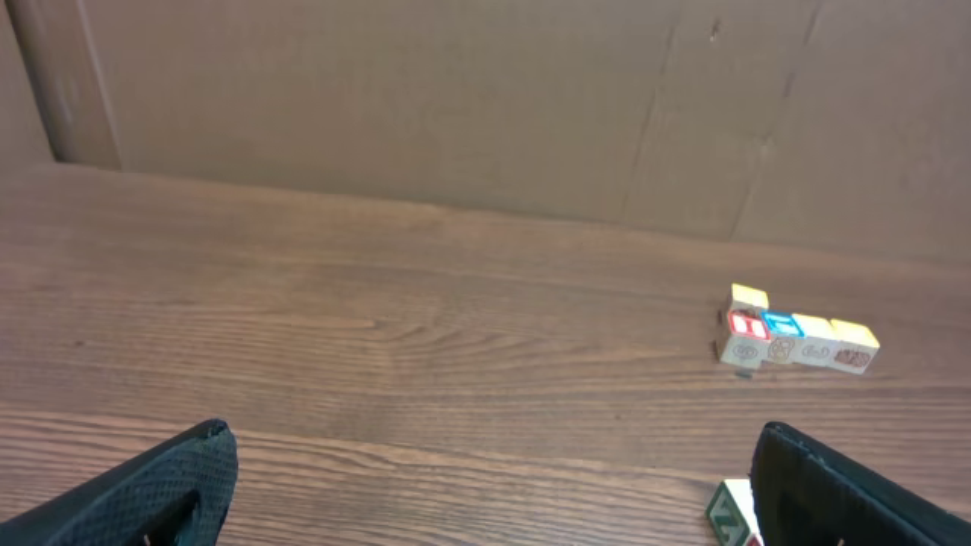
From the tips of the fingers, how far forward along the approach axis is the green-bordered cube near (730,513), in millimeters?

I'd say 109 mm.

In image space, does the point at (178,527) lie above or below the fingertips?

In the shot, the point at (178,527) is below the fingertips.

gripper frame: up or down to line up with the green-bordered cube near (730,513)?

The gripper should go down.

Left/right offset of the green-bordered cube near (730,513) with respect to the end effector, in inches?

Just about 5.2 in right.

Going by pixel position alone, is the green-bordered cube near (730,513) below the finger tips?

Yes.

